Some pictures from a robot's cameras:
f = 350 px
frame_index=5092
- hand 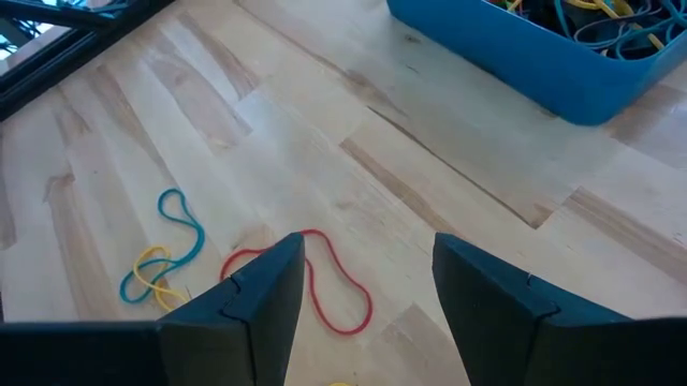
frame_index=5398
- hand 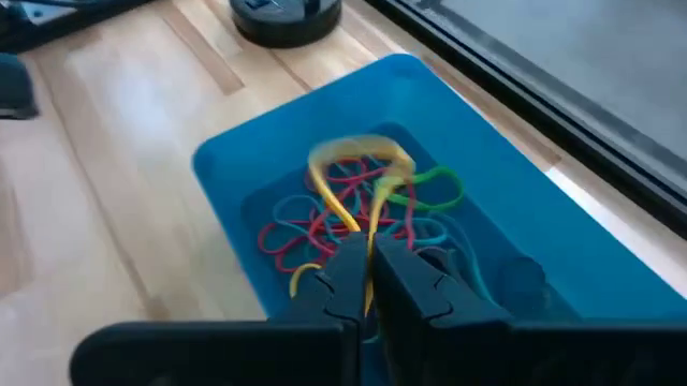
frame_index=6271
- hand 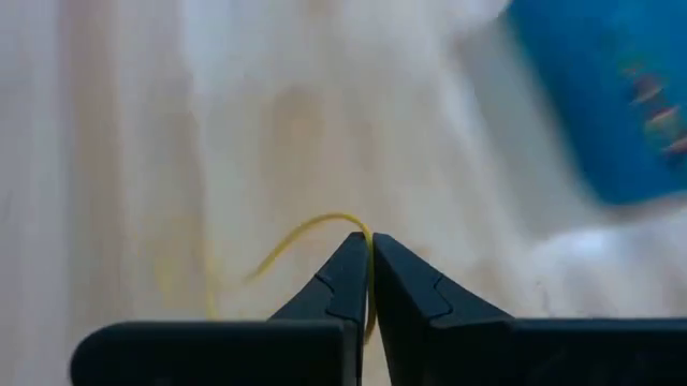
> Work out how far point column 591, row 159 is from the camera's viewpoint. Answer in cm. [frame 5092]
23.3 centimetres
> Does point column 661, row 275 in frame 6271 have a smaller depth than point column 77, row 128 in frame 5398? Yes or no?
Yes
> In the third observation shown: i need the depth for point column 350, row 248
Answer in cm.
9.3 centimetres
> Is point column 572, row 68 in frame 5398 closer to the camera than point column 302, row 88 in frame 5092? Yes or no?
No
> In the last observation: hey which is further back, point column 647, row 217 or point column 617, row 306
Point column 647, row 217
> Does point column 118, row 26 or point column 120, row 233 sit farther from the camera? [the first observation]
Point column 118, row 26
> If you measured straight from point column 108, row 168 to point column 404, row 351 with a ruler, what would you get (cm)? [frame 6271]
19.2 centimetres
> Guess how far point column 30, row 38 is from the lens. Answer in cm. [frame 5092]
57.8 centimetres
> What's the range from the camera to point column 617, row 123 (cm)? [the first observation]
24.1 centimetres
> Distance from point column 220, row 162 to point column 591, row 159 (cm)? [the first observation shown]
29.6 centimetres
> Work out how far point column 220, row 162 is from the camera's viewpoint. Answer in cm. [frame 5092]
32.7 centimetres
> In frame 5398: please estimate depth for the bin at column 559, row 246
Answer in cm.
23.2 centimetres
